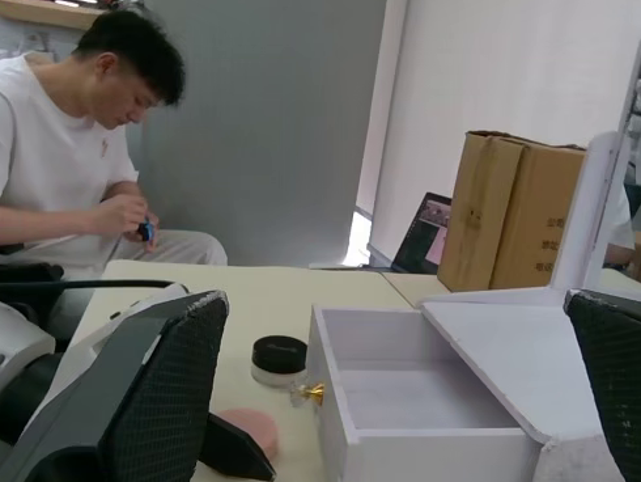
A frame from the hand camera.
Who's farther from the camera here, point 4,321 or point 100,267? point 100,267
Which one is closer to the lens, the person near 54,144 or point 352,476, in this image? point 352,476
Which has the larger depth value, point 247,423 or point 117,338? point 247,423
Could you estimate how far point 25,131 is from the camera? 109.1 cm
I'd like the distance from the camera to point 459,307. 36.2 cm
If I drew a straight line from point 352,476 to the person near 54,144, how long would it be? 112.7 cm
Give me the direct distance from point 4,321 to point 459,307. 28.1 cm
